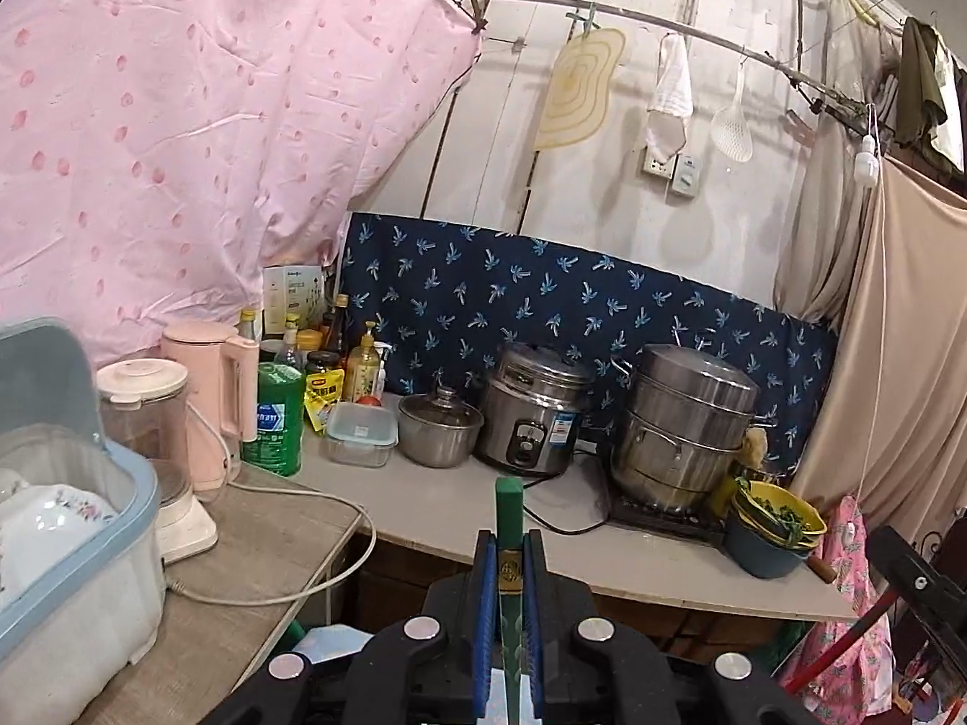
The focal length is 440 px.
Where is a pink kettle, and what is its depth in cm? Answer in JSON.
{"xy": [209, 384], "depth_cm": 53.1}
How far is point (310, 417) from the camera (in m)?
0.94
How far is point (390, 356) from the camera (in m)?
1.24
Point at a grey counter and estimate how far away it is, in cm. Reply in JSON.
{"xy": [472, 514], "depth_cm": 79.9}
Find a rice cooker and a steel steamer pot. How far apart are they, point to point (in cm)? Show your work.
Rice cooker: at (533, 420), depth: about 93.3 cm
Steel steamer pot: at (688, 420), depth: about 82.2 cm
Difference across the image: about 30.1 cm
Depth difference = 93.3 - 82.2 = 11.1 cm
Total distance = sqrt(difference across the image^2 + depth difference^2) = sqrt(30.1^2 + 11.1^2) = 32.1 cm
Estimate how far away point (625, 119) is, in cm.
103.1
